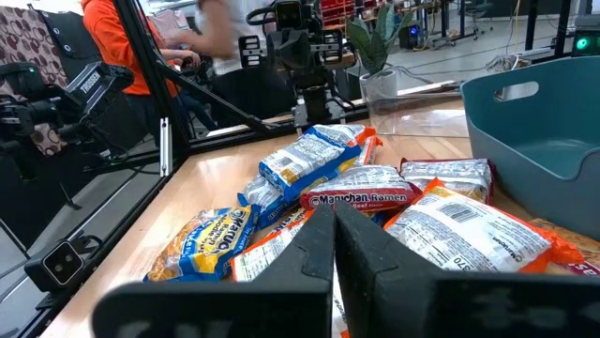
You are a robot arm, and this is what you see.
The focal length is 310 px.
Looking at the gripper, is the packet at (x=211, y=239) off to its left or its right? Left.
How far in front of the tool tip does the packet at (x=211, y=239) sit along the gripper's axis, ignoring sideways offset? 210 mm.
